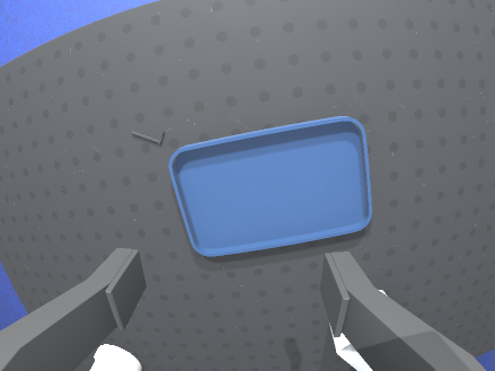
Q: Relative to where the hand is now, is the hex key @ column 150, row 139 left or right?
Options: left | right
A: left
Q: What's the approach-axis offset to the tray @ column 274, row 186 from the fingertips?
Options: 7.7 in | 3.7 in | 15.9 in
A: 7.7 in
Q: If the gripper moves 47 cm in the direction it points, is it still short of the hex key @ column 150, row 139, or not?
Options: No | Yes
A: No
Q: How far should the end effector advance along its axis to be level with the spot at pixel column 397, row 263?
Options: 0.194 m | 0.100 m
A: 0.194 m
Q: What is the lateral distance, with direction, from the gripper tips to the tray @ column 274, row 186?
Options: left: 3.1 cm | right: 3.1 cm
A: right: 3.1 cm
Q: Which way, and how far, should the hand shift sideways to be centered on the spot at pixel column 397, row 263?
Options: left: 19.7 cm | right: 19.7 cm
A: right: 19.7 cm
